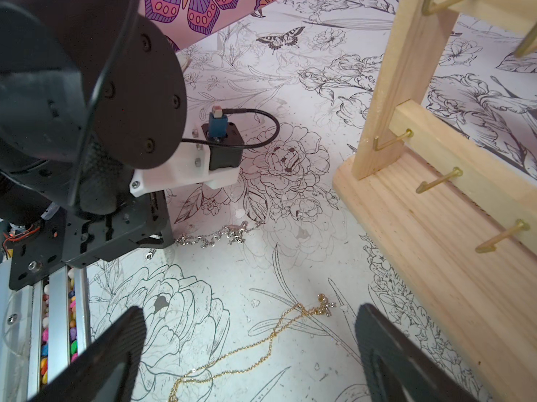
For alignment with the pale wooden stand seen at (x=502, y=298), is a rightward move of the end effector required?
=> yes
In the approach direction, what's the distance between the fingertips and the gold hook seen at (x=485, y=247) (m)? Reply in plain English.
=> 0.057 m or so.
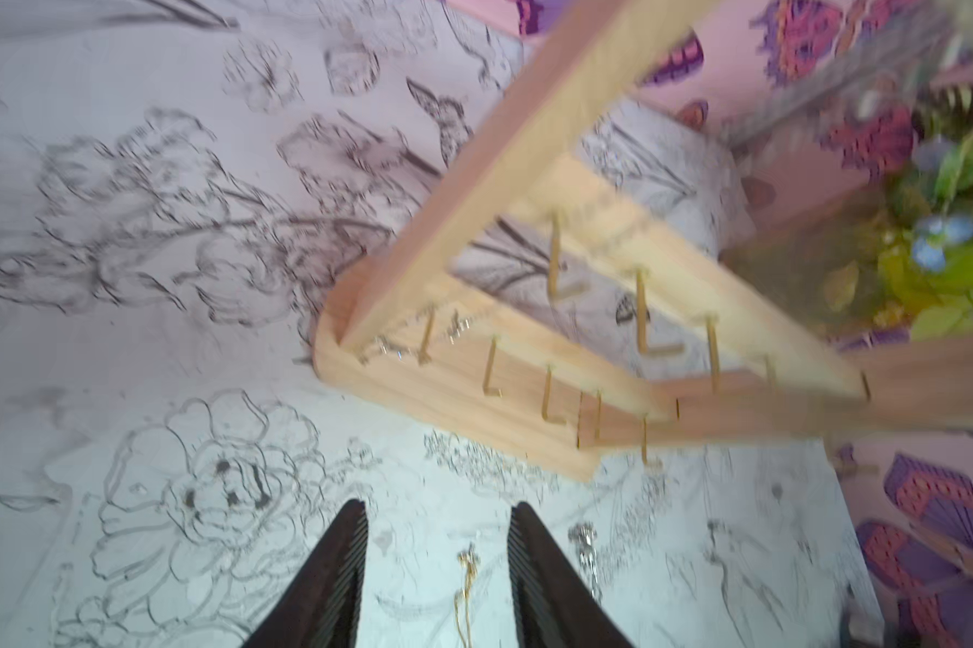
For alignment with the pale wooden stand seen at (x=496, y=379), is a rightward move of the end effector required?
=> yes
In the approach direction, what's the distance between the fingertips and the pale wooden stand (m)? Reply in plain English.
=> 0.172 m or so.
